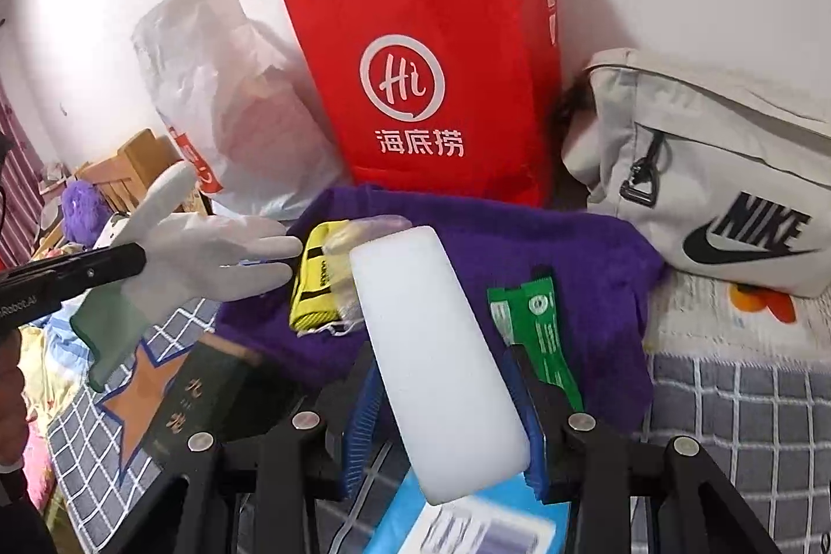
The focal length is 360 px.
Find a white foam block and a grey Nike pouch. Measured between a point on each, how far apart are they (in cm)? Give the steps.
White foam block: at (464, 437), depth ≈ 7.7 cm
Grey Nike pouch: at (746, 179), depth ≈ 19.5 cm
Difference across the image ≈ 24.6 cm
Depth difference = 19.5 - 7.7 = 11.8 cm
Straight-line distance = sqrt(difference across the image^2 + depth difference^2) = sqrt(24.6^2 + 11.8^2) = 27.3 cm
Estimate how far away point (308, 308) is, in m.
0.29
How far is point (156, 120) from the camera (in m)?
0.66
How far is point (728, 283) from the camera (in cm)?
25.5
